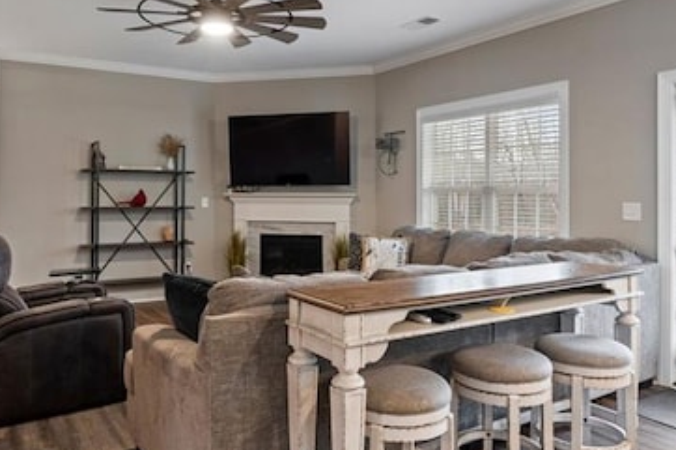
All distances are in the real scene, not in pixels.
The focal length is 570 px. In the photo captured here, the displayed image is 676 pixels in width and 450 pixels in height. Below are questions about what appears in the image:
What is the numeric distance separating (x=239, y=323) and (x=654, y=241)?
3076mm

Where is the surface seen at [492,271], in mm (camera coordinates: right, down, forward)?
(694, 204, 2614)

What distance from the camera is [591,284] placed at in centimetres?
266

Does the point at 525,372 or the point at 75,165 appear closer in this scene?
the point at 525,372

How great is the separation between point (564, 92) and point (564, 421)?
2.59 metres

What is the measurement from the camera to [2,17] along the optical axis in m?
4.44

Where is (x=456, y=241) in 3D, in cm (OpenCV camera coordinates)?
(104, 13, 504)

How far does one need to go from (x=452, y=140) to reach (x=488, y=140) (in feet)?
1.53

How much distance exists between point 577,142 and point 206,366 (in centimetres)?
350

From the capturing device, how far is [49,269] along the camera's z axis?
5928 millimetres

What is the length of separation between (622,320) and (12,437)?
319 cm

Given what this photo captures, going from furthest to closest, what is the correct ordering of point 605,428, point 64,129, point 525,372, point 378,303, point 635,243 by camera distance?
point 64,129
point 635,243
point 605,428
point 525,372
point 378,303

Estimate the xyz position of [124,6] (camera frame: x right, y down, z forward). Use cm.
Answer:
(-169, -173, 431)

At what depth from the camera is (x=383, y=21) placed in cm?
479

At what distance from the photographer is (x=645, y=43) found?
391 centimetres

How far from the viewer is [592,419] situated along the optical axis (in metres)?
2.94

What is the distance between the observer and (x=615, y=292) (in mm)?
2722

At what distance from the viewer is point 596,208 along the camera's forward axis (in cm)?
432

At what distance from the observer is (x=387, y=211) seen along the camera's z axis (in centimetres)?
646

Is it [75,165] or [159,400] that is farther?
[75,165]

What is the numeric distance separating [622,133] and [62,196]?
5.35m

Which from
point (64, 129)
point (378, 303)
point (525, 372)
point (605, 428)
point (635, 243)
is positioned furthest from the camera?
point (64, 129)
